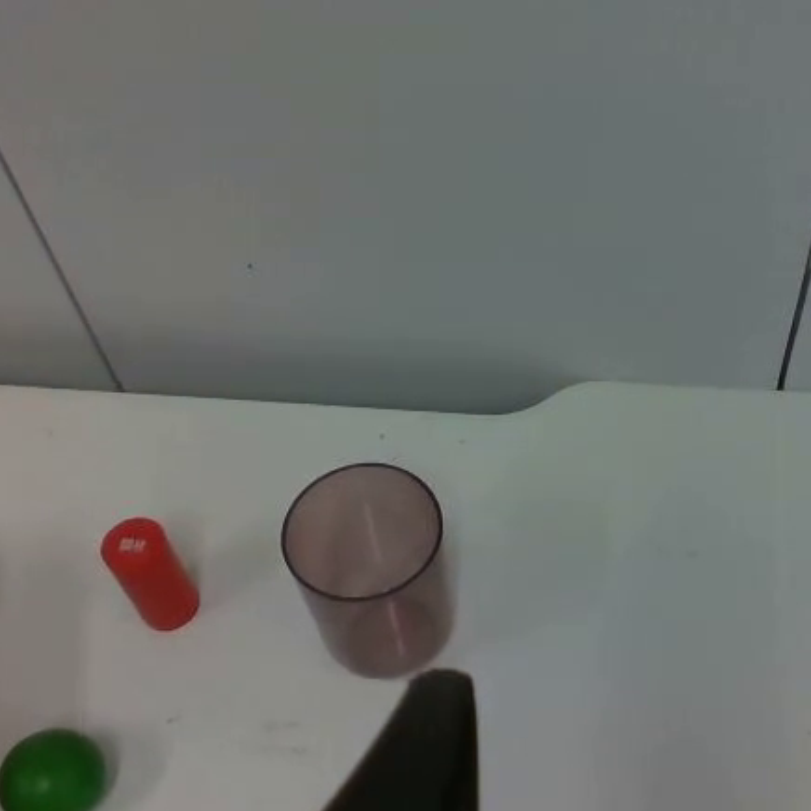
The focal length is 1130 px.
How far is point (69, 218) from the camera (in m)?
0.60
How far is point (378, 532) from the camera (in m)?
0.54
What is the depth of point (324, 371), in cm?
68.6
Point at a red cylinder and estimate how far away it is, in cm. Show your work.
Location: (138, 551)
Edges: (124, 592), (175, 558)
Size in pixels = √((175 − 124)² + (592 − 558)²) = 61 px
Physical size ≈ 2.8 cm
Depth = focal length × physical size / size in pixels = 1130 × 2.8 / 61 = 51.9 cm
